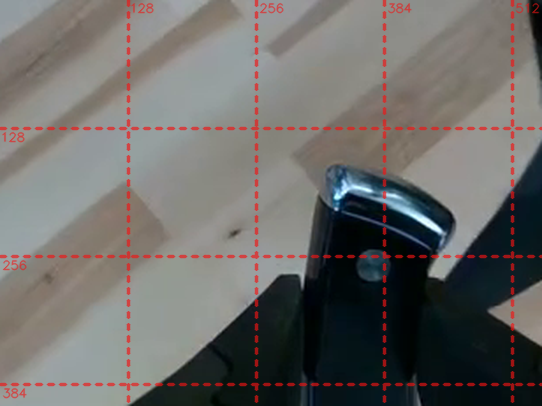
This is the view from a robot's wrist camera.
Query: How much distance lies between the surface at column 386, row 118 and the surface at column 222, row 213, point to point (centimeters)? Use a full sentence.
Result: A string stretched from the surface at column 386, row 118 to the surface at column 222, row 213 would measure 10.2 centimeters.
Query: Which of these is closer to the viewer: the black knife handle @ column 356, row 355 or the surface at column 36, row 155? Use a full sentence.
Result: Weighing the black knife handle @ column 356, row 355 against the surface at column 36, row 155 for camera distance, the nearer is the black knife handle @ column 356, row 355.
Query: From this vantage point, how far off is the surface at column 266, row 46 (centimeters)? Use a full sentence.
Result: The surface at column 266, row 46 sits 29.6 centimeters from the camera.
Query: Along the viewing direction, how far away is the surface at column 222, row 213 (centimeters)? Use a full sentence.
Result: Seen from the camera, the surface at column 222, row 213 lies at a depth of 29.5 centimeters.
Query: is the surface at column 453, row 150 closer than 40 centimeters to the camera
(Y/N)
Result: Y
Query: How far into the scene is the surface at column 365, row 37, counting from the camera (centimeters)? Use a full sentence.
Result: The surface at column 365, row 37 lies at roughly 30.4 centimeters from the camera.
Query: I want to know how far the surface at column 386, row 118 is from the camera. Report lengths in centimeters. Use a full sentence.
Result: The range from the camera to the surface at column 386, row 118 is 30.7 centimeters.
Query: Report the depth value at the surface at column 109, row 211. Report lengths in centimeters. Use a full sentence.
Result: The camera is separated from the surface at column 109, row 211 by 28.6 centimeters.
